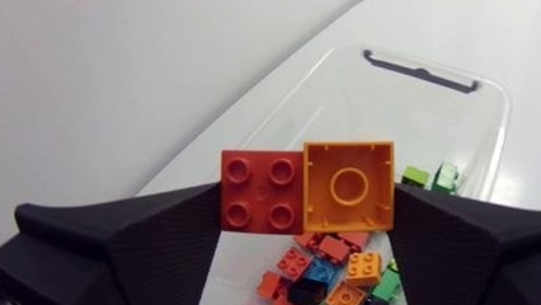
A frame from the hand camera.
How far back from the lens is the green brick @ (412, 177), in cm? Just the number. 32.3
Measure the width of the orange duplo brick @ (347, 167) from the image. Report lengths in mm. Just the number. 32
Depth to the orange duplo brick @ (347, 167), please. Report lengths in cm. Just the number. 10.1
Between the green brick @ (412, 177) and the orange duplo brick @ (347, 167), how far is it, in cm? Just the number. 25.6
